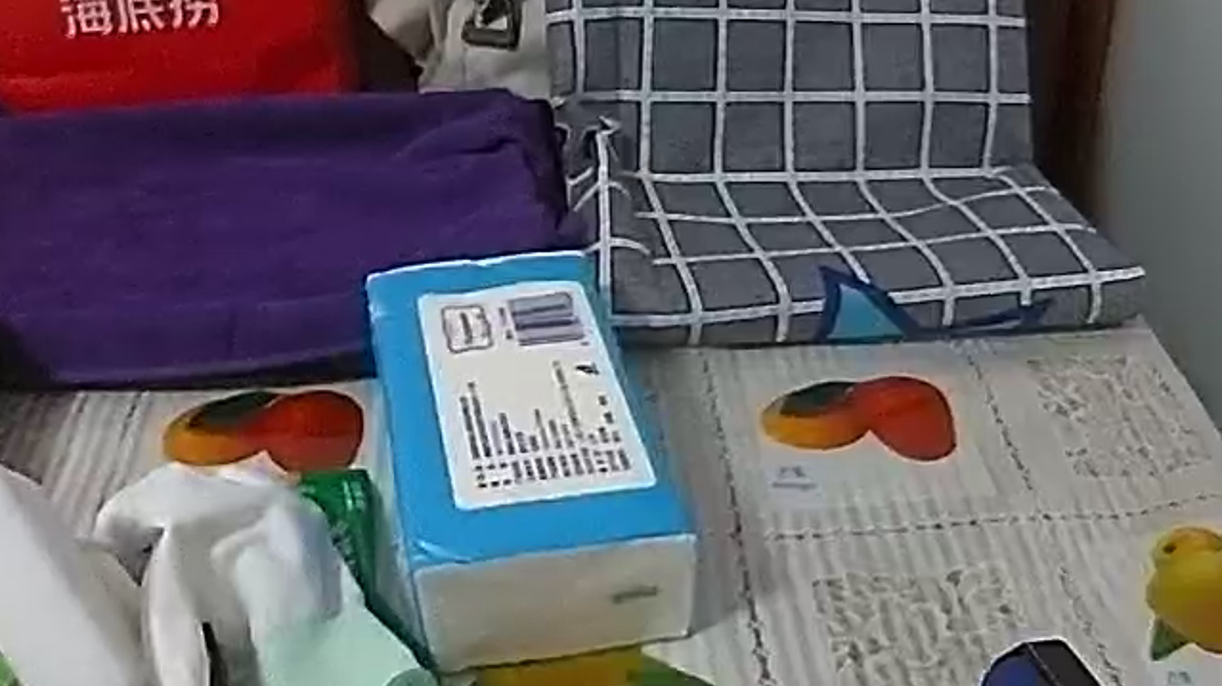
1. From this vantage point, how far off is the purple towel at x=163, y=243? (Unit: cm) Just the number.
59.6
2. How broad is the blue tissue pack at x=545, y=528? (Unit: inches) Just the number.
3.5
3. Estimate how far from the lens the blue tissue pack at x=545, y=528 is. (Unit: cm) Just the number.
35.6
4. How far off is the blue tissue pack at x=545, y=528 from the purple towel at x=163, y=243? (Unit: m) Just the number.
0.319
